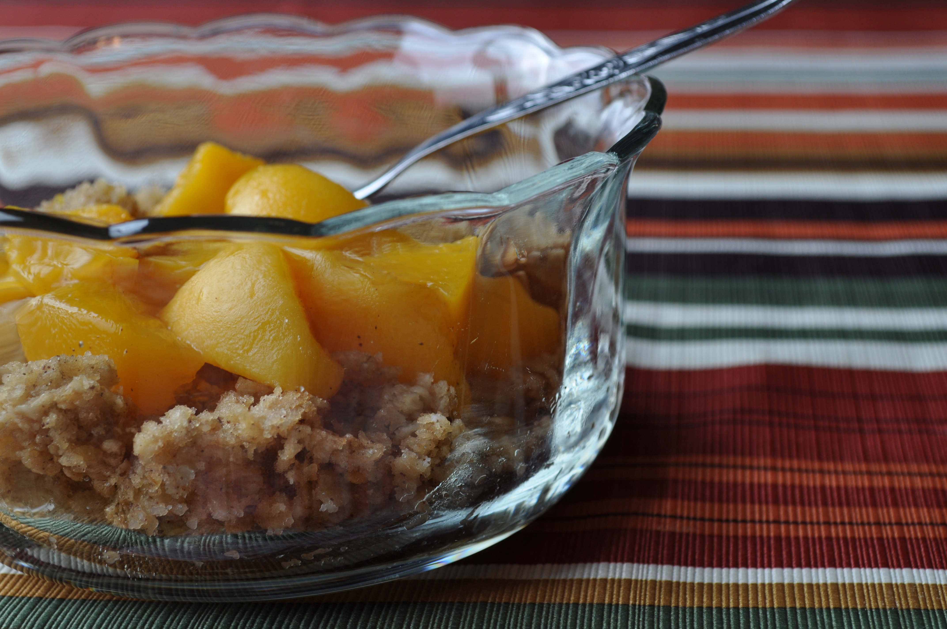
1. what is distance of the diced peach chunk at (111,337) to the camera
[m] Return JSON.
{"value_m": 0.186}
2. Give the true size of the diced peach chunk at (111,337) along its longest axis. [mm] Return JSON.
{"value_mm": 25}
